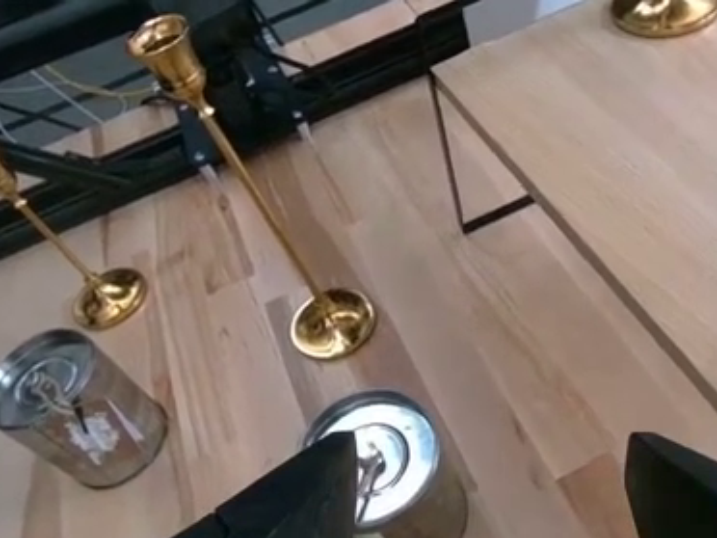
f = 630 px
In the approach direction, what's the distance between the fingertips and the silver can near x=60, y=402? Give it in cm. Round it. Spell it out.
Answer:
twenty-five centimetres
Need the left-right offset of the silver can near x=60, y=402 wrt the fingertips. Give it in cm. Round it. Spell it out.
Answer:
twenty-five centimetres left
